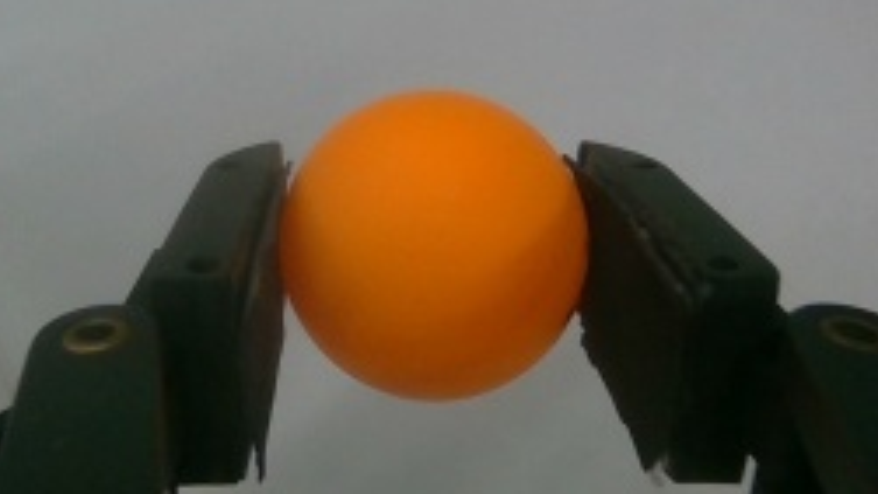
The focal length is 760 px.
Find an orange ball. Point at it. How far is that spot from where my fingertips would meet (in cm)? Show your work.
Where the fingertips would meet: at (422, 208), depth ≈ 11.4 cm
Orange ball: at (432, 222), depth ≈ 8.3 cm
Forward = object depth - fingertip depth = 8.3 - 11.4 = -3.1 cm
Right of the fingertips ≈ -0.1 cm
Down from the fingertips ≈ 0.0 cm
Distance = sqrt(forward^2 + right^2 + down^2) = sqrt((-3.1)^2 + (-0.1)^2 + 0.0^2) = 3.1 cm
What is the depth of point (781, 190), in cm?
22.8
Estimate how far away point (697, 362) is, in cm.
7.1
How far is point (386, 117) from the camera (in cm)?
9.1
